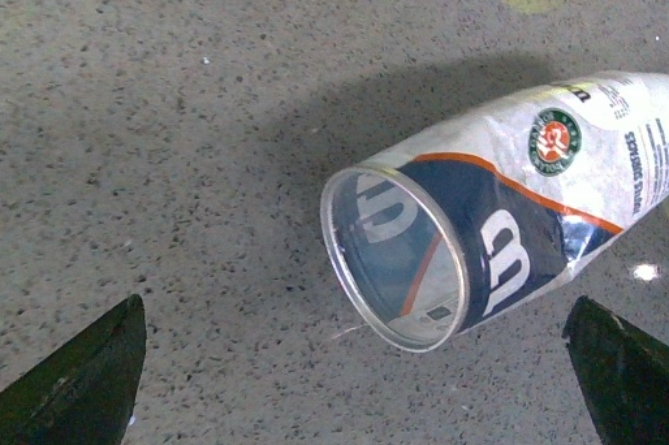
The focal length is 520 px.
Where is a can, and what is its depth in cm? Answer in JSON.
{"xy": [483, 212], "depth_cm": 18.2}
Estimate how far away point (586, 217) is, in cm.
21.9
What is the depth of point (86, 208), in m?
0.190
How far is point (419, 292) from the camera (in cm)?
23.8
